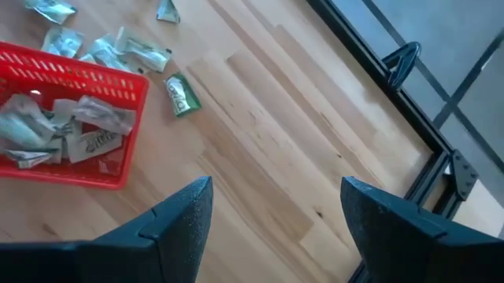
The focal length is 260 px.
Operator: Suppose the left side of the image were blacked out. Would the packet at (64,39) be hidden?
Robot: yes
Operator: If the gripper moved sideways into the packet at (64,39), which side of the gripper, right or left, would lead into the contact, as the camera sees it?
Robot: left
